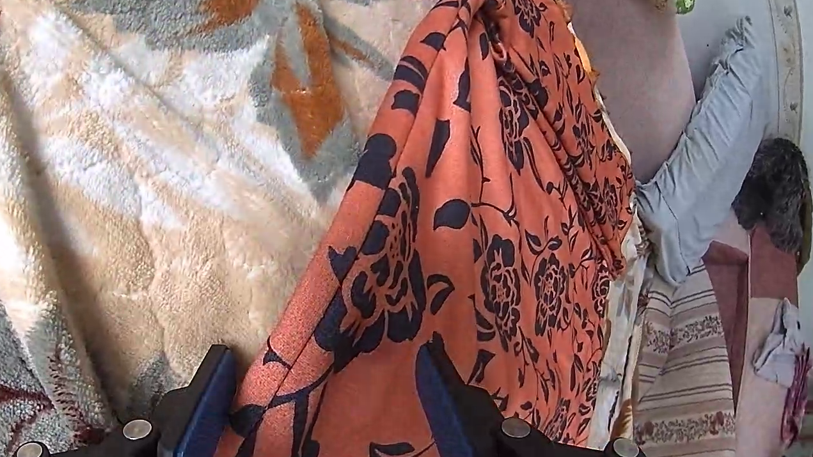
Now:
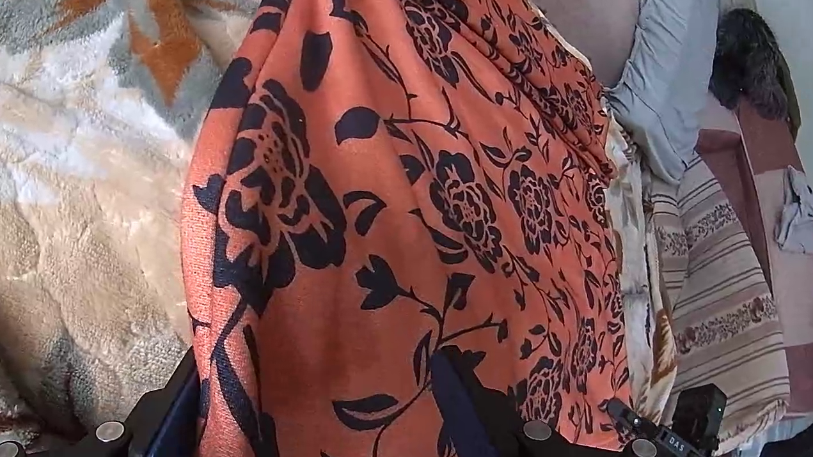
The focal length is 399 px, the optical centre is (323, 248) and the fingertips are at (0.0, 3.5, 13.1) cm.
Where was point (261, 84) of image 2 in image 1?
[400, 169]
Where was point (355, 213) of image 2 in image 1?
[432, 294]
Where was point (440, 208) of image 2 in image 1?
[484, 290]
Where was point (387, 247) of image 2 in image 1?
[445, 325]
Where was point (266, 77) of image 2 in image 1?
[405, 163]
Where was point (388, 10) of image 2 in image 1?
[488, 91]
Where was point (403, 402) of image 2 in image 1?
[417, 451]
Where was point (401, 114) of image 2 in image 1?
[475, 197]
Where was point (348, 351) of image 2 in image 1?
[394, 406]
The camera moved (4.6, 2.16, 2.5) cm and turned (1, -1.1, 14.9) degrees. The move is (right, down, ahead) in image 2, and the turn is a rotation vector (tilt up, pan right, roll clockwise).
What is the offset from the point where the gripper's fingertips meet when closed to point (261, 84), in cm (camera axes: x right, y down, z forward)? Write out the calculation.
In image 1: (400, 169)
Lens distortion: small
Corrected for the turn = (400, 169) rotated by (-1, 1.1, -14.9) degrees = (386, 158)
Shift in x = 386 − 261 = 125 px
Pixels from centre = 386 − 323 = 63 px
Depth = (focal length × move right − pixels from centre × move ahead) / shift = (399 × 4.6 − 63 × 2.5) / 125 = (1835.4 − 157.5) / 125 = 1677.9 / 125 = 13.4 cm
Right of the camera ≈ -2.2 cm
Down from the camera ≈ -5.9 cm
From the fingertips = (right, down, depth) − fingertips = (-2.2, -5.9, 13.4) − (0.0, 3.5, 13.1) = (-2.2, -9.4, 0.3) cm
Would the fingertips close on that exact spot? no
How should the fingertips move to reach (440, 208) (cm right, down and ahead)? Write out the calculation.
In image 1: (484, 290)
Lens distortion: too large to triangulate
Depth by eye ≈ 18.8 cm
Right of the camera ≈ 5.7 cm
Down from the camera ≈ -2.0 cm
From the fingertips = (right, down, depth) − fingertips = (5.7, -2.0, 18.8) − (0.0, 3.5, 13.1) = (5.7, -5.5, 5.7) cm
Would the fingertips close on that exact spot? no
